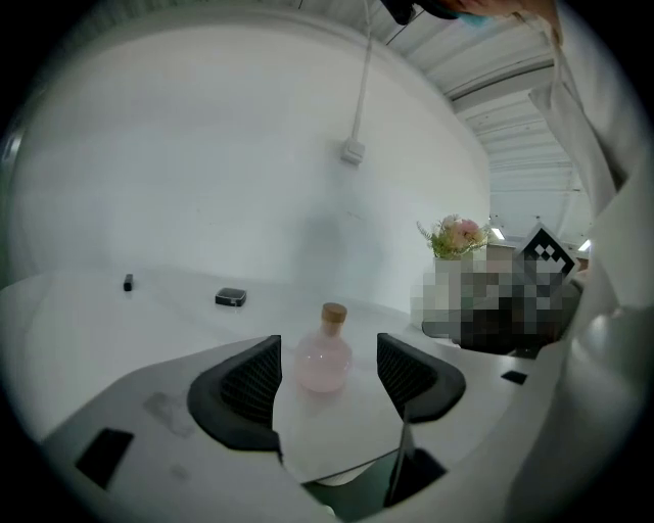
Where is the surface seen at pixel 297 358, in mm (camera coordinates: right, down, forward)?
(-40, 125, 177)

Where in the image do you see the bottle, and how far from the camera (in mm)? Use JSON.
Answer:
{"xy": [325, 351], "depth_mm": 168}

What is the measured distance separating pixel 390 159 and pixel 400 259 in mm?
510

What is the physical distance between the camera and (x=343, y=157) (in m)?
0.557

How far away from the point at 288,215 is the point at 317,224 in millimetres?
112

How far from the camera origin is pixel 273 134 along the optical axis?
45.3 cm

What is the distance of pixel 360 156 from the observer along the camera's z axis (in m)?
0.552

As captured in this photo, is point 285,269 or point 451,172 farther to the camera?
point 451,172

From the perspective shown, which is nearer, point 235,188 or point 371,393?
point 371,393

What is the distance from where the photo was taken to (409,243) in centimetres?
77.0

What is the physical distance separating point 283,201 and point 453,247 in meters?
0.532

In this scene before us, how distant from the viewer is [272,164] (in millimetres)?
477

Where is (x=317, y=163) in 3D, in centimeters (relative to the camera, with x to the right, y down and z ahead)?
(-4.6, -37.5, 53.4)

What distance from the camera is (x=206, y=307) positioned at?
0.885ft

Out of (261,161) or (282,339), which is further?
(261,161)

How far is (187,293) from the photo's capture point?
29.4cm

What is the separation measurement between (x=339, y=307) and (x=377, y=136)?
810mm

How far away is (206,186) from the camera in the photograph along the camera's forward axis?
0.408m
